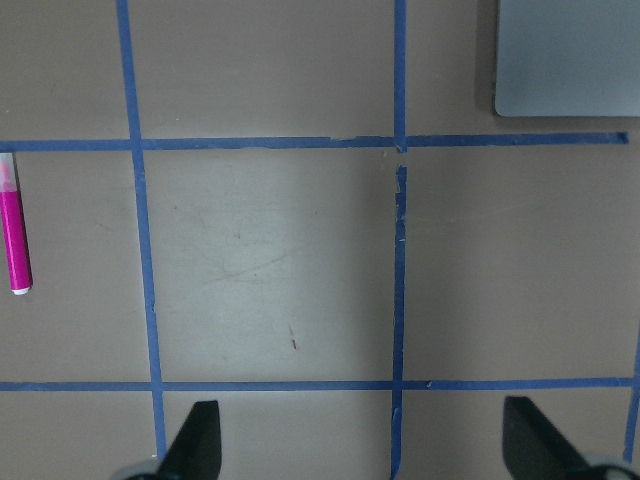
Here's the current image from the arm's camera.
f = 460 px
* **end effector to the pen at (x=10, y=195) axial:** 27 cm
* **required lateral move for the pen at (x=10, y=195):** Left
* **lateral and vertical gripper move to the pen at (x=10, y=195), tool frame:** 30 cm to the left, then 7 cm up
